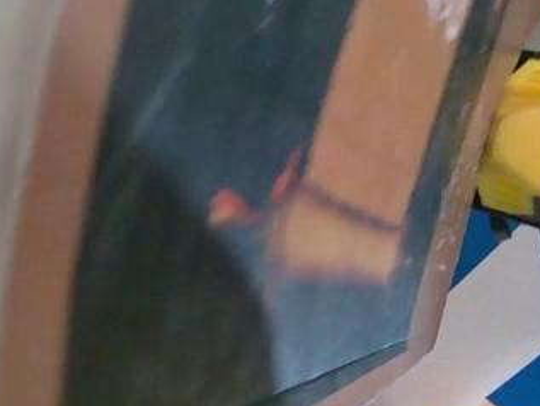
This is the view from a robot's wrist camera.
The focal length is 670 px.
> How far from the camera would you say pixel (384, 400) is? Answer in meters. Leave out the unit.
0.889
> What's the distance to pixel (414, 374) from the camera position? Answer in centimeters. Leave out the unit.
86.1
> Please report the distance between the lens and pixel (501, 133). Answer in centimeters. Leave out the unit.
21.2
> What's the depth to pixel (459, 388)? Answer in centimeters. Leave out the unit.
84.5
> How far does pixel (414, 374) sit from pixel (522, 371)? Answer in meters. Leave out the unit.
0.128
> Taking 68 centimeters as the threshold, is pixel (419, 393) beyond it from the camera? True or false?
true
